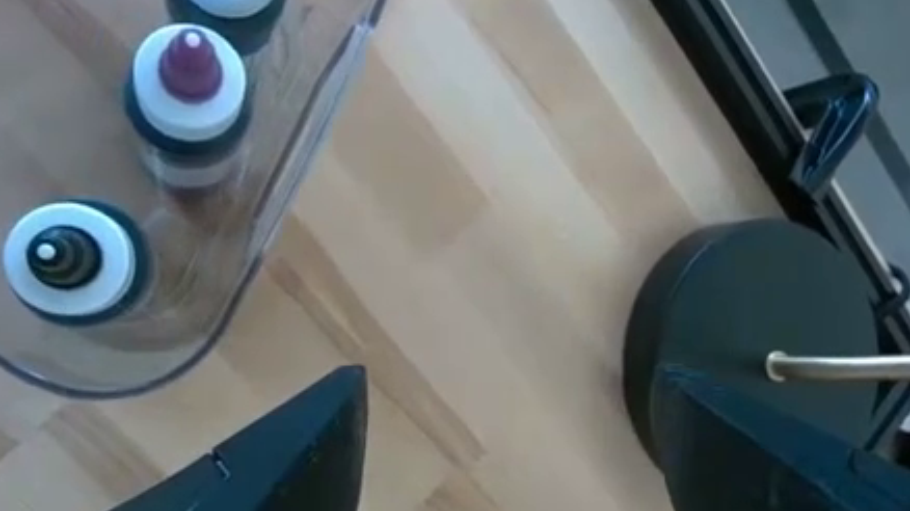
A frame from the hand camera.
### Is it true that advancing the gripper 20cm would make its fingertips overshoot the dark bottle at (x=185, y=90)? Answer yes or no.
yes

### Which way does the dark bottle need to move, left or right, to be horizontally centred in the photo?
right

